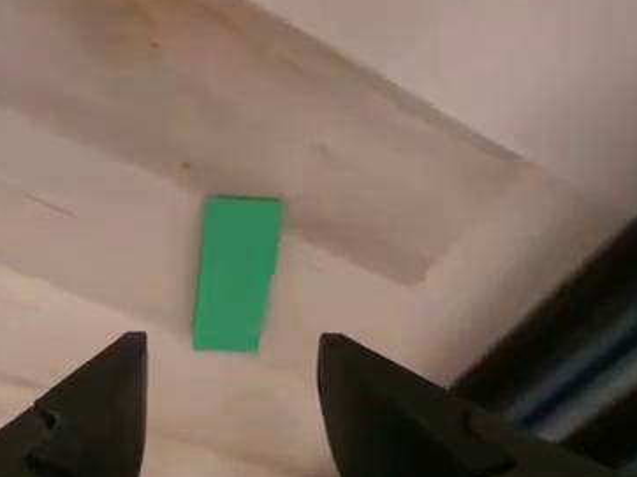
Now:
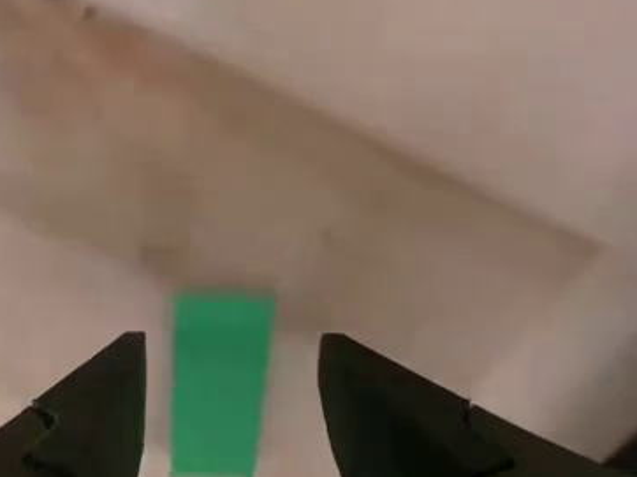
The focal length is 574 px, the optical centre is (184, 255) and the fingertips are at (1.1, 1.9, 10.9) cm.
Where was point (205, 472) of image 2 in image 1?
[219, 348]
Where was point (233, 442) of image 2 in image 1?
[243, 323]
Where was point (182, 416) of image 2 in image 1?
[204, 302]
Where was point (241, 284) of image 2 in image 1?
[259, 191]
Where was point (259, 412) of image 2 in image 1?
[267, 296]
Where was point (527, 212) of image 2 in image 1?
[473, 137]
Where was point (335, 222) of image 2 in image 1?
[332, 141]
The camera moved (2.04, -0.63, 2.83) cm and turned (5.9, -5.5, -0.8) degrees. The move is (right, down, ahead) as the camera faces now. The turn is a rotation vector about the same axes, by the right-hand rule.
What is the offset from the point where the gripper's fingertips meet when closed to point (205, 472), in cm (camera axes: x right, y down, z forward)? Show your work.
Match in image 1: (219, 348)
Lens distortion: small
Corrected for the turn = (219, 348) rotated by (-5.9, 5.5, 0.8) degrees = (275, 412)
Disparity in x = 275 - 205 = 70 px
Pixels from centre = 275 - 184 = 91 px
Depth = (focal length * move right - pixels from centre * move ahead) / disparity = (574 * 2.04 - 91 * 2.83) / 70 = (1170.96 - 257.53) / 70 = 913.43 / 70 = 13.0 cm
Right of the camera = (x - centre x) * depth / focal length = (205 - 184) * 13.0 / 574 = 0.5 cm
Down from the camera = (y - centre y) * depth / focal length = (472 - 255) * 13.0 / 574 = 4.9 cm
From the fingertips = (right, down, depth) - fingertips = (0.5, 4.9, 13.0) - (1.1, 1.9, 10.9) = (-0.6, 3.0, 2.1) cm
Between the fingers? no
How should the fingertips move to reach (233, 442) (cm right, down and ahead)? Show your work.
Match in image 1: (243, 323)
Lens distortion: small
Corrected for the turn = (243, 323) rotated by (-5.9, 5.5, 0.8) degrees = (300, 387)
Disparity in x = 300 - 233 = 67 px
Pixels from centre = 300 - 184 = 116 px
Depth = (focal length * move right - pixels from centre * move ahead) / disparity = (574 * 2.04 - 116 * 2.83) / 67 = (1170.96 - 328.28) / 67 = 842.68 / 67 = 12.6 cm
Right of the camera = (x - centre x) * depth / focal length = (233 - 184) * 12.6 / 574 = 1.1 cm
Down from the camera = (y - centre y) * depth / focal length = (442 - 255) * 12.6 / 574 = 4.1 cm
From the fingertips = (right, down, depth) - fingertips = (1.1, 4.1, 12.6) - (1.1, 1.9, 10.9) = (0.0, 2.2, 1.7) cm
Between the fingers? no
